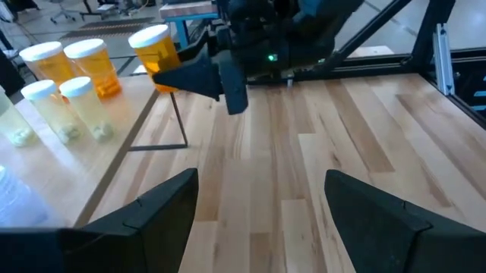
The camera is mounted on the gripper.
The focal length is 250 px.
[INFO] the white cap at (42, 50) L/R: left
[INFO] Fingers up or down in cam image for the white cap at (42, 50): up
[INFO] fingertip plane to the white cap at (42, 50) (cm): 21
